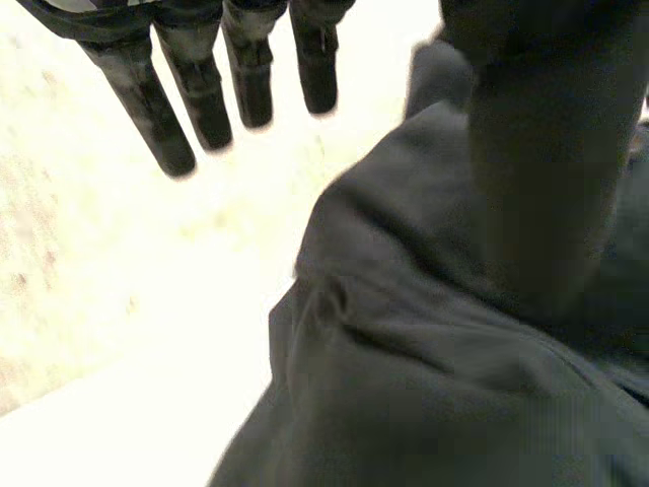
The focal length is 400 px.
**Identify whichever of the spot at <426, 29> and the spot at <307, 150> lies farther from the camera. Format: JSON**
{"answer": "spot at <426, 29>"}

**Identify whichever of the spot at <19, 319> and the spot at <160, 66> lies farther from the camera. Format: JSON**
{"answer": "spot at <160, 66>"}

**Identify whichever of the spot at <116, 303> and the spot at <314, 184> lies farther from the camera. Format: JSON**
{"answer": "spot at <314, 184>"}

**distance from the spot at <19, 319> to the spot at <159, 255>, in cm? Format: JSON**
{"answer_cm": 19.3}

**What distance separates the spot at <159, 255> from the camera, in cm? Format: JSON**
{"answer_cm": 61.8}

**Distance of the spot at <160, 66> relative to the spot at <307, 150>, in cm? Format: JSON**
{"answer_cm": 33.7}

**In three-dimensional space, how far apart are the spot at <314, 184> and the spot at <116, 303>, in cm? Format: JSON**
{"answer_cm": 47.4}

